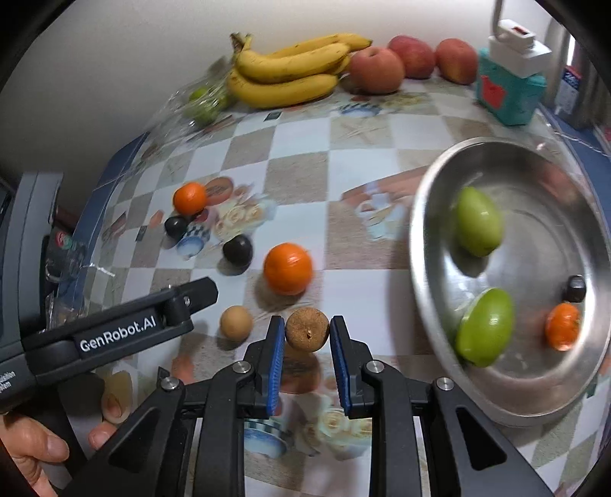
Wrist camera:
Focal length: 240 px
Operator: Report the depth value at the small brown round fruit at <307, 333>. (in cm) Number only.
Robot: 12.2
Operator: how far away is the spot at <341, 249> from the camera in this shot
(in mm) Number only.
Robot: 181
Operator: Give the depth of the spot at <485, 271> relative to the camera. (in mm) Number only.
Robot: 139
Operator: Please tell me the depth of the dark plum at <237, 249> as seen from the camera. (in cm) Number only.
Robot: 18.5
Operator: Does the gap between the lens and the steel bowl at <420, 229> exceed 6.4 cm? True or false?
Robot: True
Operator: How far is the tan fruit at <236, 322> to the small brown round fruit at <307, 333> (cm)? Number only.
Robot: 6.5
